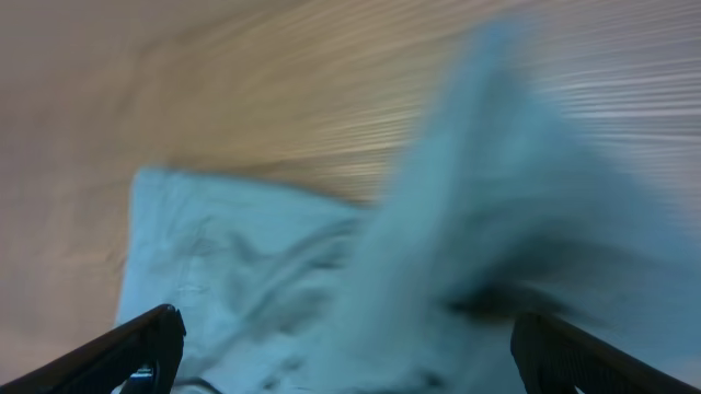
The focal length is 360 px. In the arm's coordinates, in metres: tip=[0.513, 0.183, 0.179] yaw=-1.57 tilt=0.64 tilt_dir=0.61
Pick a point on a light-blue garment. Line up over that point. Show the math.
Light-blue garment: pixel (312, 284)
Where the gripper would land: (447, 262)
Gap right in the image ≈ -0.115 m
Gap up in the image ≈ -0.024 m
Image right, in the arm's axes = (cos(yaw), sin(yaw)) = (cos(-1.57), sin(-1.57)) = (0.001, -1.000)
Image up, in the arm's axes = (-sin(yaw), cos(yaw)) = (1.000, 0.001)
Move = gap right * image right + gap up * image up = -0.115 * (0.001, -1.000) + (-0.024) * (1.000, 0.001) = (-0.024, 0.115) m
Target = tip + move = (0.513, 0.183) + (-0.024, 0.115) = (0.489, 0.298) m
Length of the move = sqrt((-0.024)^2 + 0.115^2) = 0.117 m
Lined up already (within 0.02 m)? 0.117 >= 0.02, so no
